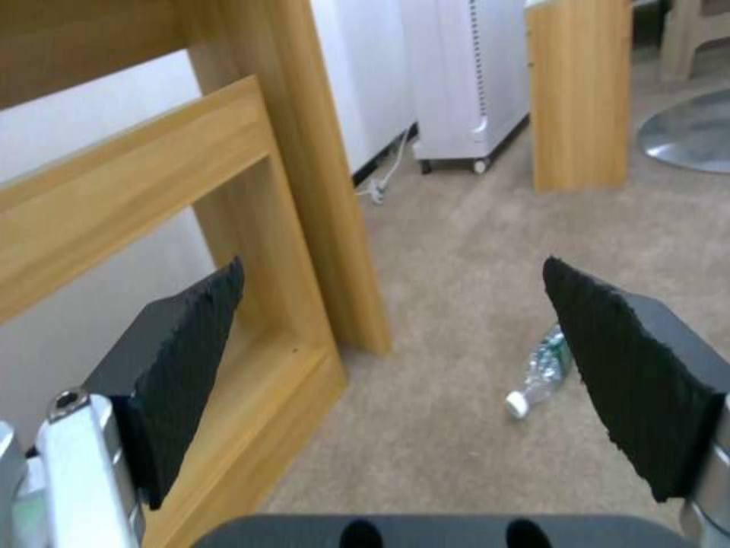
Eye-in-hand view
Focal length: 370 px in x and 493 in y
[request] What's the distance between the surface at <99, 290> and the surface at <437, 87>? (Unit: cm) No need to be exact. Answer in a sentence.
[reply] The surface at <99, 290> and the surface at <437, 87> are 113 cm apart.
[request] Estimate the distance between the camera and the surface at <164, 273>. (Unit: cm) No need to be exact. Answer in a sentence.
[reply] Measured from the camera, the surface at <164, 273> is 105 cm away.
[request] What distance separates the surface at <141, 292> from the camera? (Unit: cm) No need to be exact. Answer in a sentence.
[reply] From where the picture was taken, the surface at <141, 292> is about 101 cm away.
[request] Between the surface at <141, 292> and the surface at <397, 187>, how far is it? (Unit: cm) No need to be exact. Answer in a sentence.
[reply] Measured in 3D, the distance from the surface at <397, 187> to the surface at <141, 292> is 93 cm.
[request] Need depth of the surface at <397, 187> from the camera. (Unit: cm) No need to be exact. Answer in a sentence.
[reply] The surface at <397, 187> is at a depth of 148 cm.
